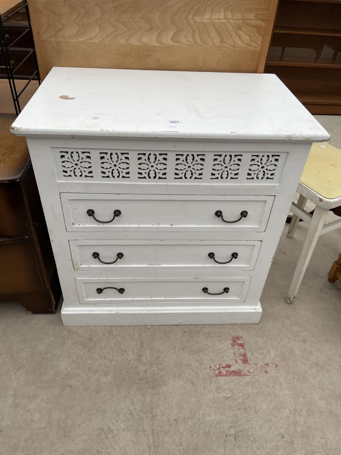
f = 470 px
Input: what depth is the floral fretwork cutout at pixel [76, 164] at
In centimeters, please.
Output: 123.0 cm.
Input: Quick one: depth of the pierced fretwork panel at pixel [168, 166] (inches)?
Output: 49.0 in.
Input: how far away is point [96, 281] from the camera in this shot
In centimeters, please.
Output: 148.1 cm.
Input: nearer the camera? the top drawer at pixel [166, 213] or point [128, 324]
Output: The top drawer at pixel [166, 213].
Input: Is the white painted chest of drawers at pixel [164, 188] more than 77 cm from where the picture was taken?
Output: Yes.
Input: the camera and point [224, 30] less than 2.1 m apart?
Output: Yes.
